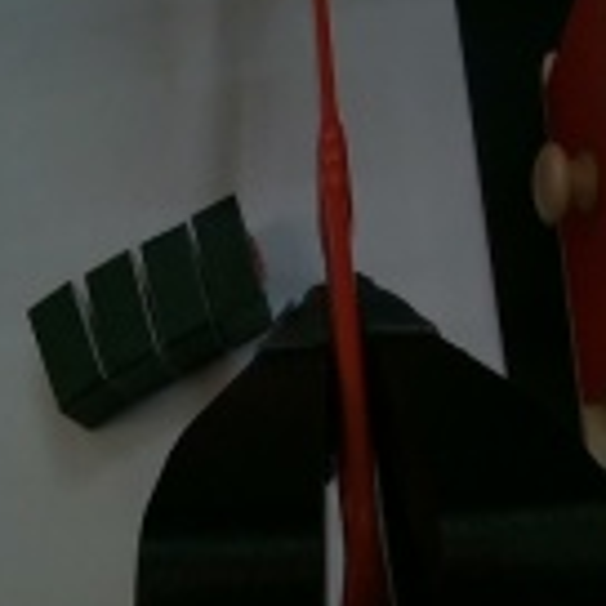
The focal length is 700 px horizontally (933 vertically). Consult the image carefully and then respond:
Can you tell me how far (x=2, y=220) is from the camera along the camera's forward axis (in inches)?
13.34

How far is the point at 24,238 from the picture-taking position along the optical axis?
0.34 meters

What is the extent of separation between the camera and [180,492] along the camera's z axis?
7.9 cm

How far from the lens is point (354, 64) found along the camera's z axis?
13.48 inches

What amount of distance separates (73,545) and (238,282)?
0.11 metres

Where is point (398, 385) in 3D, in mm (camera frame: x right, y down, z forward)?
(14, 9, 99)

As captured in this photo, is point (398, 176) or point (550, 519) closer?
point (550, 519)

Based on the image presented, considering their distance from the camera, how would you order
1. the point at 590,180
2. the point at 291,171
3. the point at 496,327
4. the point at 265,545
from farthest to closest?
the point at 291,171, the point at 496,327, the point at 590,180, the point at 265,545

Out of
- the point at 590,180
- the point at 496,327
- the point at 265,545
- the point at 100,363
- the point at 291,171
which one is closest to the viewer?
the point at 265,545

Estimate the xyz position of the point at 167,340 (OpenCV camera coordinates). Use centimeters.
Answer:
(-5.5, 1.1, 28.2)

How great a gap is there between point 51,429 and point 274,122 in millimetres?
148

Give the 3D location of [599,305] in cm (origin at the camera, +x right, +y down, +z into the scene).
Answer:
(11.4, 0.0, 26.8)

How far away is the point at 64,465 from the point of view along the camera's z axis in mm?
308

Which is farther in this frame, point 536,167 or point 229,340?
point 229,340

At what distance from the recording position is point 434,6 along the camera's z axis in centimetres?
34.6

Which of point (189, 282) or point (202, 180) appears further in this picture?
point (202, 180)

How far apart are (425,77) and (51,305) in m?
0.19

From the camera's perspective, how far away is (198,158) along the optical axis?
33.8cm

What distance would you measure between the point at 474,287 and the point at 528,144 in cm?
6.1

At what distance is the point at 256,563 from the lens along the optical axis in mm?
73

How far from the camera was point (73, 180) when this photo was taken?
1.117 ft

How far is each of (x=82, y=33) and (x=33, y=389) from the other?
0.14m

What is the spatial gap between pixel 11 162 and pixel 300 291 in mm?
156
